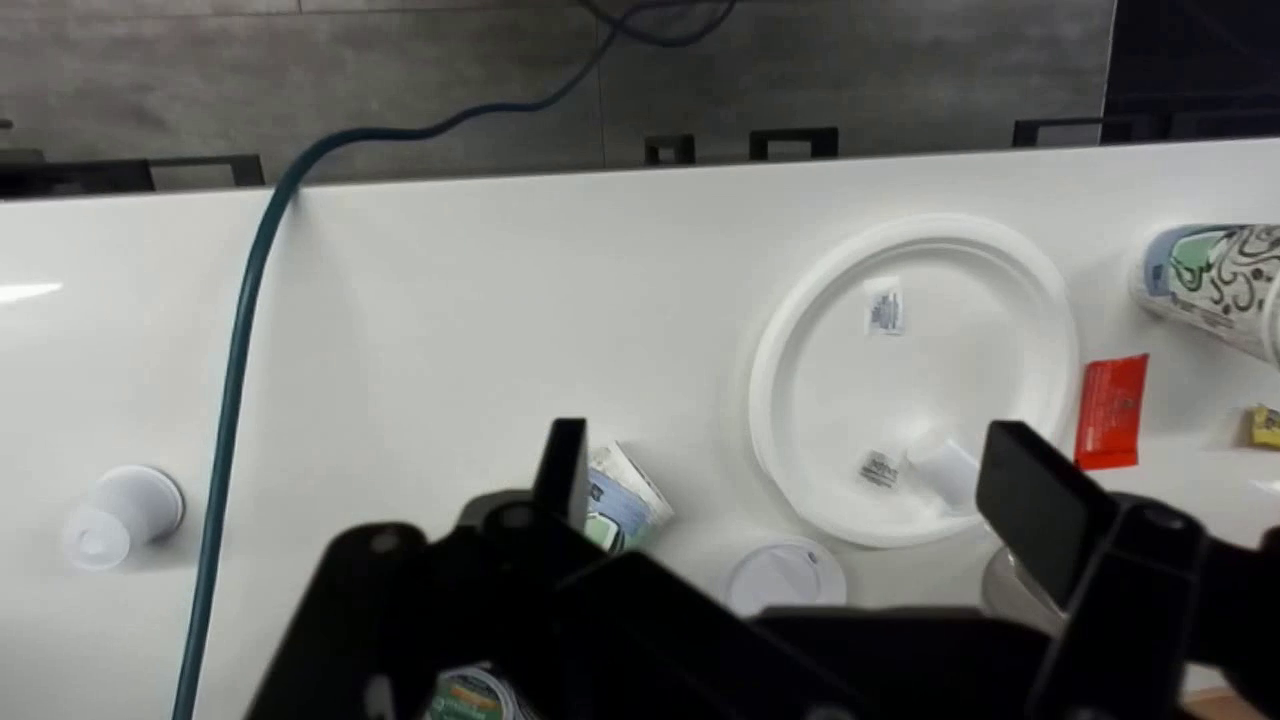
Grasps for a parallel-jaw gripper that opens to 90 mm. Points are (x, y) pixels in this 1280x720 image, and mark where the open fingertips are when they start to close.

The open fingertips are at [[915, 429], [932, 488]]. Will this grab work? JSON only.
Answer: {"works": false, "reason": "finger_hits_object"}

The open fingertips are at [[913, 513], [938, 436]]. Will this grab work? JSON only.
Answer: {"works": false, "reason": "finger_hits_object"}

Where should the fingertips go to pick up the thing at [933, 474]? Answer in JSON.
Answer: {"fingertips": [[891, 496], [976, 416]]}

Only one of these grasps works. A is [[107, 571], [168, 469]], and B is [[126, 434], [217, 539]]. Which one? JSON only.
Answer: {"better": "A", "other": "slips"}

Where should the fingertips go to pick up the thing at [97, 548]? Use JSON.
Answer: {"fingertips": [[81, 457], [170, 563]]}

